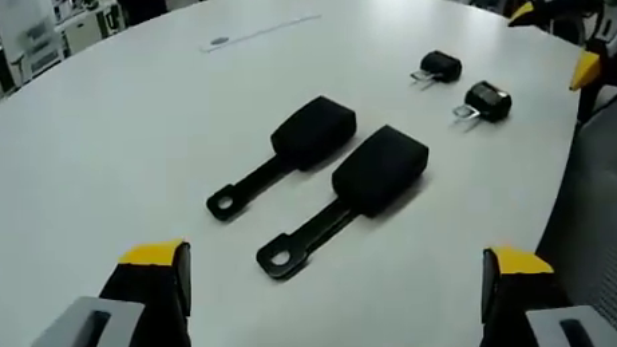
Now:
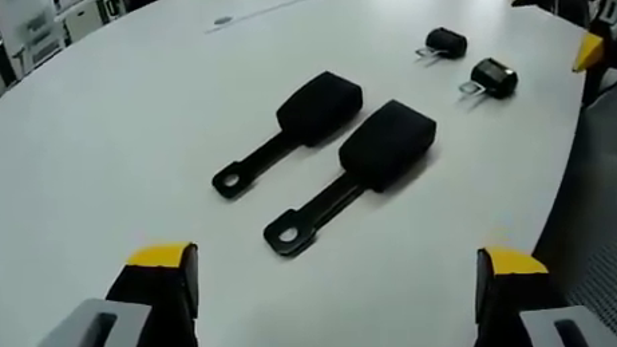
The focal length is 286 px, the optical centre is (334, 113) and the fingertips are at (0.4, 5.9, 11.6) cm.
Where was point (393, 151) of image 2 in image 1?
[385, 176]
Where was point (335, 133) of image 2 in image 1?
[328, 158]
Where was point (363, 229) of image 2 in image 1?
[355, 253]
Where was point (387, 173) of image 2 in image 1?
[379, 199]
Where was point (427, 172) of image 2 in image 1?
[419, 196]
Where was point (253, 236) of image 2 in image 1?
[246, 259]
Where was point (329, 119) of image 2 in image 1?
[323, 145]
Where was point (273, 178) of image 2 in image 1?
[266, 203]
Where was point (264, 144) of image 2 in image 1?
[258, 167]
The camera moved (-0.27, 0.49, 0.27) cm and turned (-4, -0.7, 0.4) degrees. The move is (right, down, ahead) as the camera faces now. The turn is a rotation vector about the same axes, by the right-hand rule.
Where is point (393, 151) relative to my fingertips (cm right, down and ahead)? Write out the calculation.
In image 1: (385, 176)
Lens distortion: small
With the camera's turn undone = (385, 176) rotated by (4, 0.7, -0.4) degrees = (388, 155)
Shift in x = 388 - 393 = -5 px, too small to triangulate
Depth by eye ~ 20.8 cm
Right of the camera = (x - centre x) * depth / focal length = (393 - 334) * 20.8 / 286 = 4.3 cm
Down from the camera = (y - centre y) * depth / focal length = (151 - 113) * 20.8 / 286 = 2.8 cm
From the fingertips = (right, down, depth) - fingertips = (4.3, 2.8, 20.8) - (0.4, 5.9, 11.6) = (3.9, -3.1, 9.2) cm
Is that point where the fingertips would close? no
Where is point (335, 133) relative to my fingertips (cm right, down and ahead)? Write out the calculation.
In image 1: (328, 158)
Lens distortion: small
With the camera's turn undone = (328, 158) rotated by (4, 0.7, -0.4) degrees = (332, 138)
Shift in y = 138 - 133 = 5 px, too small to triangulate
Depth by eye ~ 26.6 cm
Right of the camera = (x - centre x) * depth / focal length = (335 - 334) * 26.6 / 286 = 0.1 cm
Down from the camera = (y - centre y) * depth / focal length = (133 - 113) * 26.6 / 286 = 1.9 cm
From the fingertips = (right, down, depth) - fingertips = (0.1, 1.9, 26.6) - (0.4, 5.9, 11.6) = (-0.3, -4.0, 15.0) cm
Is that point where the fingertips would close? no
